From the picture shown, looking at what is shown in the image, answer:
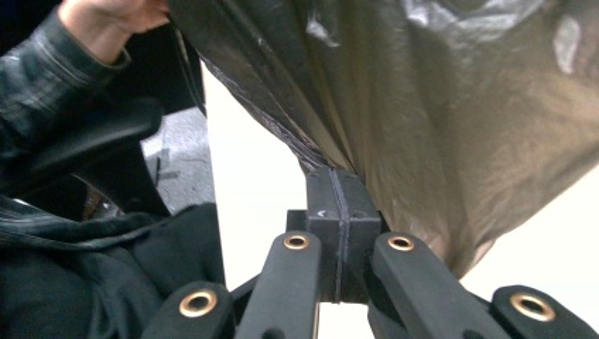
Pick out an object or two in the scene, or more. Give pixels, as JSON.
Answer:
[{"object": "film", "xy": [438, 141]}]

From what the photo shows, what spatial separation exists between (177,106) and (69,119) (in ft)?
3.146

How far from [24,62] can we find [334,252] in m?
0.438

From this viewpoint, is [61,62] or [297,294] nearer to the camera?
[297,294]

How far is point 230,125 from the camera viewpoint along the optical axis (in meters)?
0.308

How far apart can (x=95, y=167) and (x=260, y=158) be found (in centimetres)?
28.7

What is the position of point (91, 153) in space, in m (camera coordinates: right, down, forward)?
(-0.266, -0.021, 0.390)

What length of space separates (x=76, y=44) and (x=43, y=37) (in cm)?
3.6

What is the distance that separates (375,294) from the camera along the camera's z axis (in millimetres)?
75

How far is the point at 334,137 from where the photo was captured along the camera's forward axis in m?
0.133

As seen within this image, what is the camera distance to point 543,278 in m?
0.157

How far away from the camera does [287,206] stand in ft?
0.763

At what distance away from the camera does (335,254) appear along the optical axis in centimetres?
8.2

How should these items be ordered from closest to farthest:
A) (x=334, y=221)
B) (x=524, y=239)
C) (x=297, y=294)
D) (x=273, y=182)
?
(x=297, y=294) → (x=334, y=221) → (x=524, y=239) → (x=273, y=182)

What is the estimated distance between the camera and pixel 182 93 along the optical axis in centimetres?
127.4

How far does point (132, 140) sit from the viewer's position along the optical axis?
0.398 meters

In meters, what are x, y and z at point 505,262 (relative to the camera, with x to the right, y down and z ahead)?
(0.113, 0.051, 0.168)

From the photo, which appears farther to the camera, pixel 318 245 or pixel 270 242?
pixel 270 242
